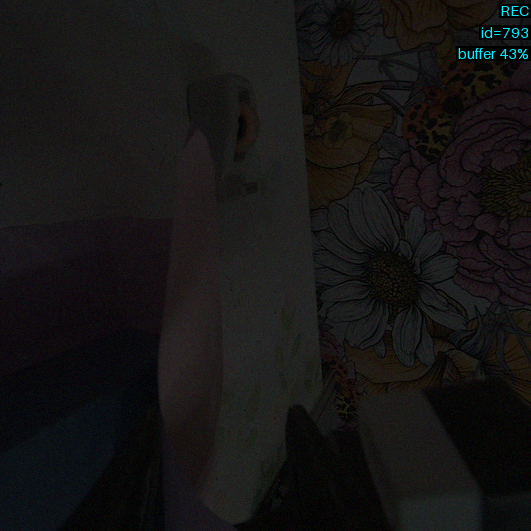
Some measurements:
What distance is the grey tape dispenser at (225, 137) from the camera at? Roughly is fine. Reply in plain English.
It's 12 inches away.
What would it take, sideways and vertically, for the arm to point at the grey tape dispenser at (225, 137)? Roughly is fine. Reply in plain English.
Jog 0 inches right and 2 inches up.
